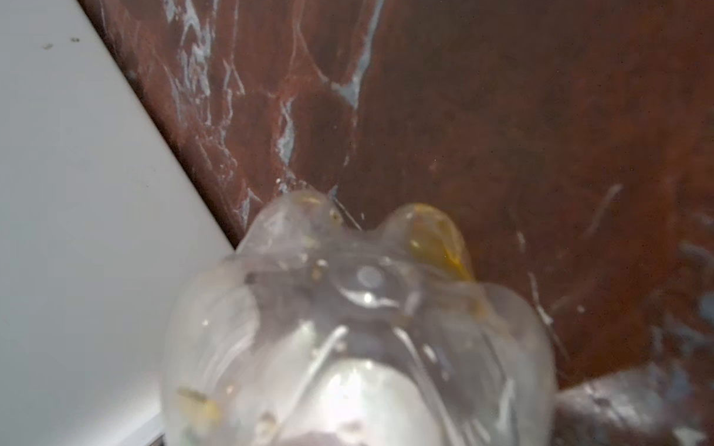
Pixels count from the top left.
- How far apart are the spot at (479, 194) and the spot at (633, 376) in real space, point to point in mm? Number only.
= 41
- Which one is more distant from the lens: the spot at (237, 111) or the spot at (478, 266)?
= spot at (237, 111)
- What's the camera's distance to the spot at (633, 376) in mm? Number only.
= 77
- For the spot at (633, 429) and the spot at (120, 262), which is farther from the camera?
= spot at (120, 262)
- Estimate the camera's range to the spot at (479, 194). (in mm) Number only.
= 84
- Tell me how far into the scene the spot at (565, 429) sits, measured from the camera. (in mm) Number only.
= 89
